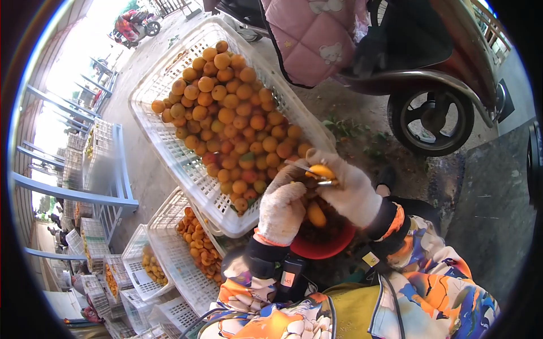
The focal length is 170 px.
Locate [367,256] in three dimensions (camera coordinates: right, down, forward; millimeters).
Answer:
(159, 160, 246)

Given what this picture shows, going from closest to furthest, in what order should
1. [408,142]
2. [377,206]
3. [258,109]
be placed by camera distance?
[377,206]
[258,109]
[408,142]

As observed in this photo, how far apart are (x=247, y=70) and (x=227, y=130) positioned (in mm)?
201

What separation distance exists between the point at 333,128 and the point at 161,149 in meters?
0.74

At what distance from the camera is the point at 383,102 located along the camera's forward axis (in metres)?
0.77

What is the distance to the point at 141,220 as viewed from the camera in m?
1.03

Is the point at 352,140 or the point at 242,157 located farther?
the point at 352,140

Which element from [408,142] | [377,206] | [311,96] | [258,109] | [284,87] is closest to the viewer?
[377,206]

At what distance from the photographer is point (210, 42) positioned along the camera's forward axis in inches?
16.49

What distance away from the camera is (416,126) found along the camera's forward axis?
0.71 metres

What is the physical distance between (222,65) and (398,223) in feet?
1.83

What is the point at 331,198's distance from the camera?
252mm

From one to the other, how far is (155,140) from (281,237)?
1.325 feet

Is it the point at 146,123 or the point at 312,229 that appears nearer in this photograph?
the point at 146,123

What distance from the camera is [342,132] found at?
2.613 feet

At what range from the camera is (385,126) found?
28.73 inches

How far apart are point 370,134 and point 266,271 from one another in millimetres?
746

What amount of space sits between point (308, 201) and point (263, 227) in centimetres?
10.5

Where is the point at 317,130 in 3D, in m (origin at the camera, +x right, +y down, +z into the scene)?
(0.093, -0.084, 0.391)

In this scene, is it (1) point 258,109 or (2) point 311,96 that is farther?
(2) point 311,96

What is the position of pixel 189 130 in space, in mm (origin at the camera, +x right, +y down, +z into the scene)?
(-299, -125, 530)

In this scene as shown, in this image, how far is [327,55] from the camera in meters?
0.40

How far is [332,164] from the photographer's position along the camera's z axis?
0.809ft
